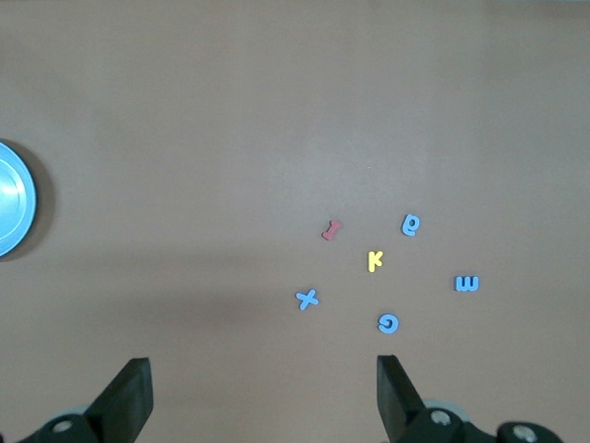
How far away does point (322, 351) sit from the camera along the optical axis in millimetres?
630

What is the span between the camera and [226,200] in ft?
2.015

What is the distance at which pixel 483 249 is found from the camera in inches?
24.83

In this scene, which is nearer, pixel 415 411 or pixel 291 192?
pixel 415 411

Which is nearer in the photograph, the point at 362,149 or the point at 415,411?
the point at 415,411

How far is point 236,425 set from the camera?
0.632 meters

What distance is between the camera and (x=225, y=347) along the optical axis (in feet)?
2.051

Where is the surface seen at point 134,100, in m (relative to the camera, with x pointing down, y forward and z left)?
(-0.192, 0.602, 0.255)

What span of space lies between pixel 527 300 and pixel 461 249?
14.3 cm

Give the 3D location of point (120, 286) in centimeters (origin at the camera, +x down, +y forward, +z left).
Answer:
(10.5, 61.5, 28.4)

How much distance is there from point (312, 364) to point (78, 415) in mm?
563

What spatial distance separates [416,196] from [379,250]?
106 mm

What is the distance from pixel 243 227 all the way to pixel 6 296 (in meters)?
0.402

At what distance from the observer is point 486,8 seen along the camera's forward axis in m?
0.613

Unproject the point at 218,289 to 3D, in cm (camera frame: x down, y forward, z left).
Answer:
(11.0, 62.0, 12.4)

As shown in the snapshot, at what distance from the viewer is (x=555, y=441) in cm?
9.4

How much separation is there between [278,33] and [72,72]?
0.332 m

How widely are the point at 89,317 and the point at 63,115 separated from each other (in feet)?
1.078

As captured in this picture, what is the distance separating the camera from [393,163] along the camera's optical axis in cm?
62.0

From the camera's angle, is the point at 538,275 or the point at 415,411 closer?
the point at 415,411

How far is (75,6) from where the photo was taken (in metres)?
0.593
